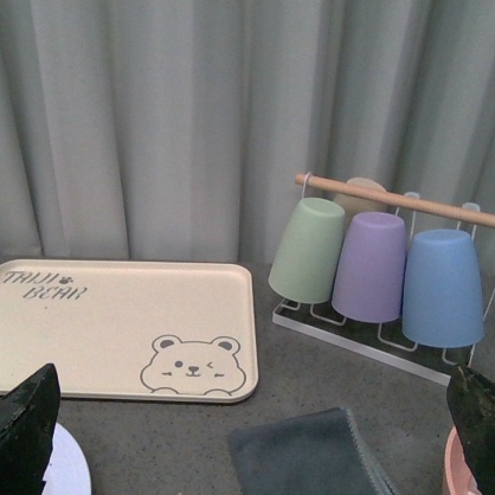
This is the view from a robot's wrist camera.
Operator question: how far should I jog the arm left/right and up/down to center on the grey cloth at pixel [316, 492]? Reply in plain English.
It needs 8 centimetres to the right and 28 centimetres down.
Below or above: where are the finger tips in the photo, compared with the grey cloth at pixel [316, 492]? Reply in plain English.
In the photo, the finger tips are above the grey cloth at pixel [316, 492].
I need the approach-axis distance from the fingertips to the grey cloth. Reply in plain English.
Around 17 centimetres to go.
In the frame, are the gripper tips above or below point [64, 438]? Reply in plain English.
The gripper tips appear above point [64, 438] in the frame.
